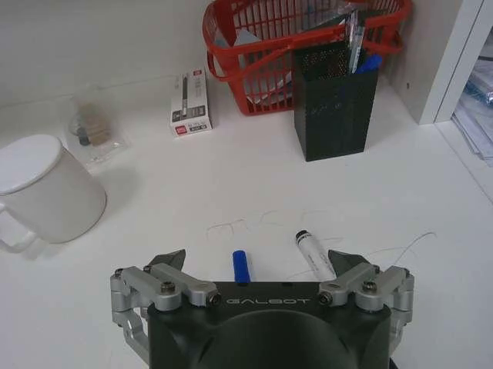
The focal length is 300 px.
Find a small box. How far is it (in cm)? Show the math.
Pixel: (191, 100)
Edges: (171, 104), (207, 100)
Size in pixels = sqrt((207 - 171)^2 + (104 - 100)^2) = 36 px
Real size ≈ 5.8 cm
Distance = focal length * real size / size in pixels = 300 * 5.8 / 36 = 48.3 cm
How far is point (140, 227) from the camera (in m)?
0.351
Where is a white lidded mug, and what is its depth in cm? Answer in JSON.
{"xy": [42, 189], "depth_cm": 30.0}
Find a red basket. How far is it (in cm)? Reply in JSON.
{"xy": [263, 45], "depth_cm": 33.9}
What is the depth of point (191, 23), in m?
0.496
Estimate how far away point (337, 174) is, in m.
0.353
